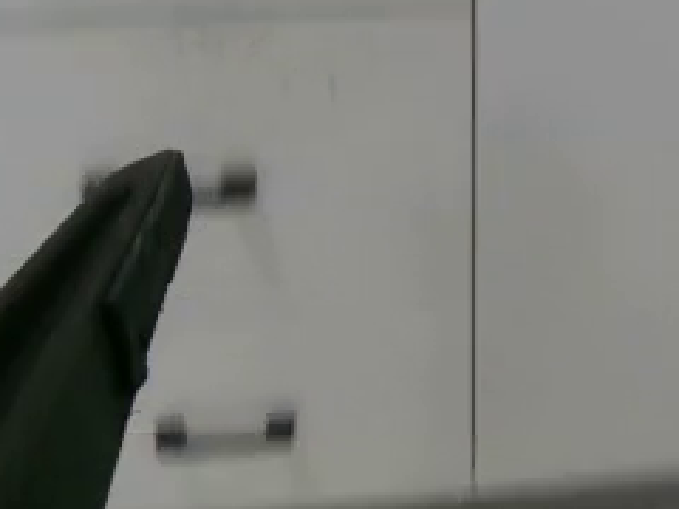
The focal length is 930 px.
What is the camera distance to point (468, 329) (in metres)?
0.657

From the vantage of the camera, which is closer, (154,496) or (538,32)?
(538,32)

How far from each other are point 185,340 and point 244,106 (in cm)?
18.8

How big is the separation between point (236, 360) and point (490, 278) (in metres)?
0.190

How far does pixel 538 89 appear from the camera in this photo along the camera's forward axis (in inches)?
21.42

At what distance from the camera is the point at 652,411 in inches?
27.93

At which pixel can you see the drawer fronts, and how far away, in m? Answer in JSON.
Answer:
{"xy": [142, 108], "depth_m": 0.560}

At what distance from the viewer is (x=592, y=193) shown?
1.924ft

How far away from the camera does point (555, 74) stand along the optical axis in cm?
53.8

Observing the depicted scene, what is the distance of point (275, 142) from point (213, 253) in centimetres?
9.3

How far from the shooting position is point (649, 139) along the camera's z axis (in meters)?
0.563

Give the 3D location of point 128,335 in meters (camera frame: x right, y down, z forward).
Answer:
(-0.024, 0.009, 0.112)

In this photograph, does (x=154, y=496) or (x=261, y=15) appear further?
(x=154, y=496)

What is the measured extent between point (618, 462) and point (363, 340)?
25.0cm

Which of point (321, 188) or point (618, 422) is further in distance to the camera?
point (618, 422)

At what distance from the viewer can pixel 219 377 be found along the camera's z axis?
68.5cm

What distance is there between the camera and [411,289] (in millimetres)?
636

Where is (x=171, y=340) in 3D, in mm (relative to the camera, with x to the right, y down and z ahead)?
(-112, 58, 662)
